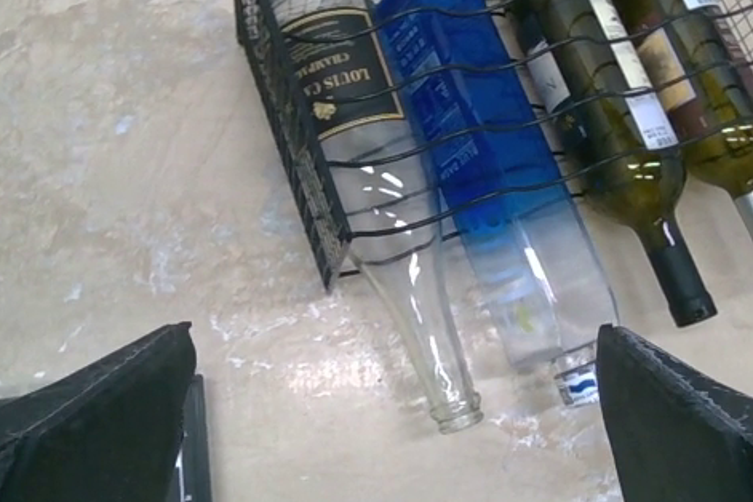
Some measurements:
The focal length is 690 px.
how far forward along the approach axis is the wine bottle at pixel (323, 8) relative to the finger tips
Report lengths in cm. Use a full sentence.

Along where the gripper points, the separation between its tips and the wine bottle at pixel (323, 8) is 30.4 cm.

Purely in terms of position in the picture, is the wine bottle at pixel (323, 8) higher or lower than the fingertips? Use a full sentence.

In the picture, the wine bottle at pixel (323, 8) appears higher than the fingertips.

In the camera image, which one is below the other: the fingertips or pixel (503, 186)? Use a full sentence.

The fingertips appear below pixel (503, 186) in the camera image.

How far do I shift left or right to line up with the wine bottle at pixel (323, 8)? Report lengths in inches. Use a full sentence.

The horizontal offset in the image from the tool tip to the wine bottle at pixel (323, 8) is 2.3 in to the left.

